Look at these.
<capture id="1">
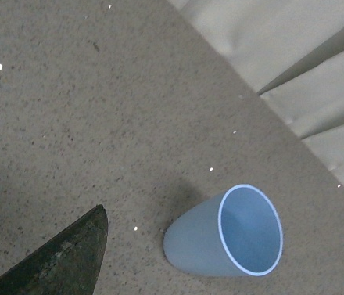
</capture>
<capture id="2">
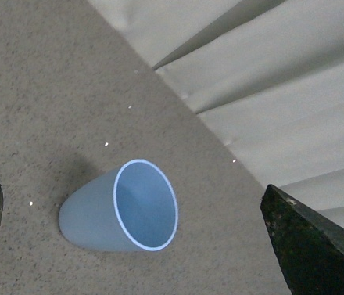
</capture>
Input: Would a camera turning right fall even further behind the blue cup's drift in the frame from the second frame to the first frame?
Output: no
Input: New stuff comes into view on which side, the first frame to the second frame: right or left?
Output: right
